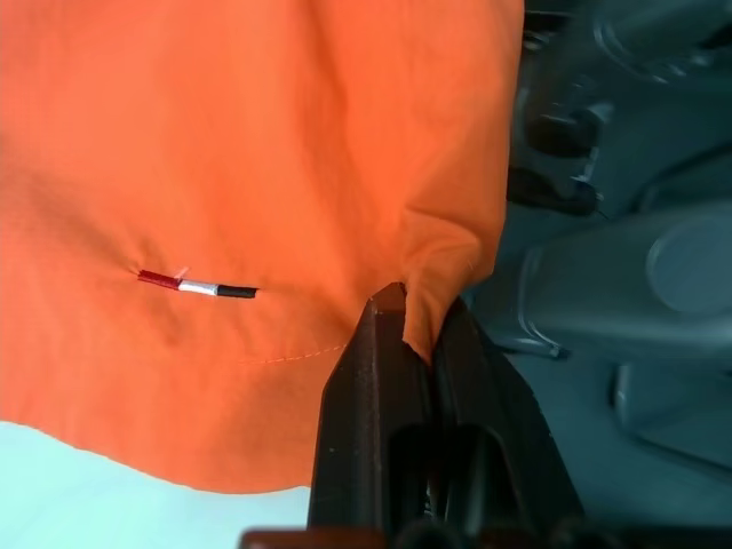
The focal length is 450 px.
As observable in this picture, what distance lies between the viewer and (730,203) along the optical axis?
235 millimetres

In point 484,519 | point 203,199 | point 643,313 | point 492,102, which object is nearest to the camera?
point 484,519

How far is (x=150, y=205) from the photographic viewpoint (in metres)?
0.121

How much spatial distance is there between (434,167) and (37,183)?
0.119 meters

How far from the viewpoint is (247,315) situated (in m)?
0.112

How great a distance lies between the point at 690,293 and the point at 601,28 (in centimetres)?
23.7

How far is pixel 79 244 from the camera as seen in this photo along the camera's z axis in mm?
125

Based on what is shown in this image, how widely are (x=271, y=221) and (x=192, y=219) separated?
2.4 centimetres

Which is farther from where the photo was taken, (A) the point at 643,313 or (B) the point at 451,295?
(A) the point at 643,313

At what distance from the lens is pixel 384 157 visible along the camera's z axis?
3.92 inches

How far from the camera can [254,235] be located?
11.2cm

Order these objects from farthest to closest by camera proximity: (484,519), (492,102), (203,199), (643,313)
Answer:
(643,313) → (203,199) → (492,102) → (484,519)

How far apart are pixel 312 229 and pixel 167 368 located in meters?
0.054

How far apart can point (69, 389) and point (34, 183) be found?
0.061m

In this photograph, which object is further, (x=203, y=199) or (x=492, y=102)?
(x=203, y=199)

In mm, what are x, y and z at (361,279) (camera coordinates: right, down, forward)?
(-1, 0, 102)

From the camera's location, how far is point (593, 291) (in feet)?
0.919

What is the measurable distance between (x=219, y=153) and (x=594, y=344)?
28.4 cm

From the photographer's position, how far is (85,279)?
0.406 ft

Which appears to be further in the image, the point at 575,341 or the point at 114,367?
the point at 575,341

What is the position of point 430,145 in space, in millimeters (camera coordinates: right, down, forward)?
(13, -26, 89)

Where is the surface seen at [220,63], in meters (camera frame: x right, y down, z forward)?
(-0.037, -0.054, 0.111)

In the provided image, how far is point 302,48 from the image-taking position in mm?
103
